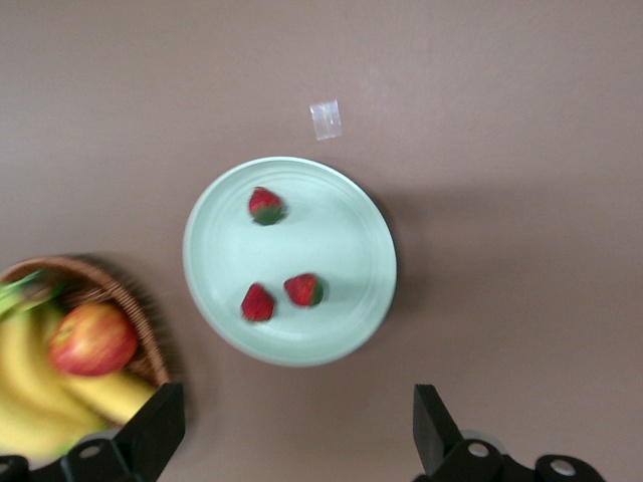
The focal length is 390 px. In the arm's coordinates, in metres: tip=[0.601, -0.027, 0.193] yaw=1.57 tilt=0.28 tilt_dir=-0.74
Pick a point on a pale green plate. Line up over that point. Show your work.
Pale green plate: pixel (337, 216)
Spot straight below the gripper: (355, 249)
Offset right in the picture ≈ -0.018 m
Offset up in the picture ≈ 0.031 m
Picture right, in the arm's axes = (cos(yaw), sin(yaw)) = (cos(1.57), sin(1.57)) = (0.001, 1.000)
Picture up, in the arm's axes = (-sin(yaw), cos(yaw)) = (-1.000, 0.001)
Move = offset right × picture right + offset up × picture up = -0.018 × (0.001, 1.000) + 0.031 × (-1.000, 0.001) = (-0.031, -0.018) m
Goal = tip + move = (0.601, -0.027) + (-0.031, -0.018) = (0.570, -0.045) m
Length of the move = √((-0.031)² + (-0.018)²) = 0.036 m
Already lined up (within 0.02 m)? 0.036 ≥ 0.02, so no
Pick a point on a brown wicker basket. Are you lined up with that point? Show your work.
Brown wicker basket: pixel (105, 285)
Spot straight below the gripper: (355, 249)
Offset right in the picture ≈ -0.244 m
Offset up in the picture ≈ -0.037 m
Picture right, in the arm's axes = (cos(yaw), sin(yaw)) = (cos(1.57), sin(1.57)) = (0.001, 1.000)
Picture up, in the arm's axes = (-sin(yaw), cos(yaw)) = (-1.000, 0.001)
Move = offset right × picture right + offset up × picture up = -0.244 × (0.001, 1.000) + (-0.037) × (-1.000, 0.001) = (0.037, -0.244) m
Goal = tip + move = (0.601, -0.027) + (0.037, -0.244) = (0.638, -0.271) m
Length of the move = √(0.037² + (-0.244)²) = 0.247 m
Lined up (within 0.02 m)? 0.247 ≥ 0.02, so no
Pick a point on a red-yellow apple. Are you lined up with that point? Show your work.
Red-yellow apple: pixel (91, 339)
Spot straight below the gripper: (355, 249)
Offset right in the picture ≈ -0.240 m
Offset up in the picture ≈ -0.077 m
Picture right, in the arm's axes = (cos(yaw), sin(yaw)) = (cos(1.57), sin(1.57)) = (0.001, 1.000)
Picture up, in the arm's axes = (-sin(yaw), cos(yaw)) = (-1.000, 0.001)
Move = offset right × picture right + offset up × picture up = -0.240 × (0.001, 1.000) + (-0.077) × (-1.000, 0.001) = (0.077, -0.240) m
Goal = tip + move = (0.601, -0.027) + (0.077, -0.240) = (0.678, -0.267) m
Length of the move = √(0.077² + (-0.240)²) = 0.252 m
Lined up (within 0.02 m)? 0.252 ≥ 0.02, so no
